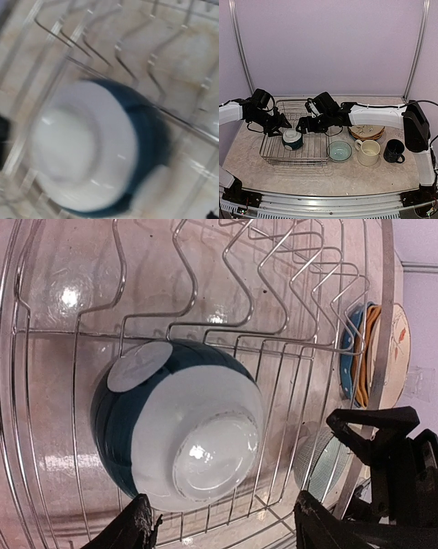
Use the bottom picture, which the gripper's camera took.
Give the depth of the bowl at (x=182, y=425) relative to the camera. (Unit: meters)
0.106 meters
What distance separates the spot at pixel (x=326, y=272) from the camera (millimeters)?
296 millimeters
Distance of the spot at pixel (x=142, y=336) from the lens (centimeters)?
17.5 centimeters
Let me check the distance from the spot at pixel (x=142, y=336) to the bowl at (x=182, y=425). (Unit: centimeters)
9.7 centimeters
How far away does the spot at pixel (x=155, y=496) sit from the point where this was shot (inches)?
4.3 inches
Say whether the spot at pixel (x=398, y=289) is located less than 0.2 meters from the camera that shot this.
no
